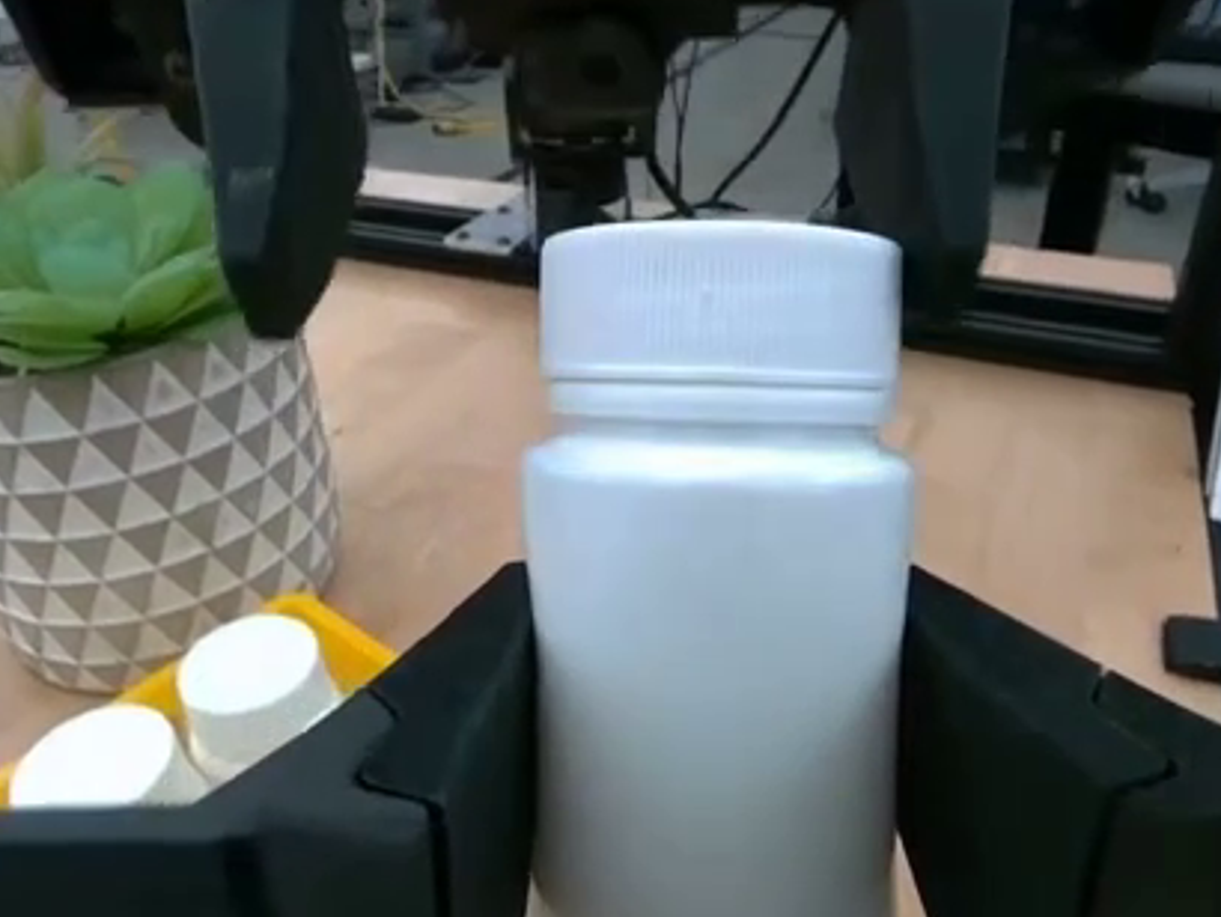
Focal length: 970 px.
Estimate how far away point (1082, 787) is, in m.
0.06
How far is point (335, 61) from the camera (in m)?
0.12
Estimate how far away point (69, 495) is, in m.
0.29
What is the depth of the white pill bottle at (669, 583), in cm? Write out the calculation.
Real span: about 3.4 cm
Edges: (531, 583), (906, 583)
Span in the image = 906 - 531 = 375 px
Depth = focal length * real span / span in the image = 970 * 3.4 / 375 = 8.8 cm
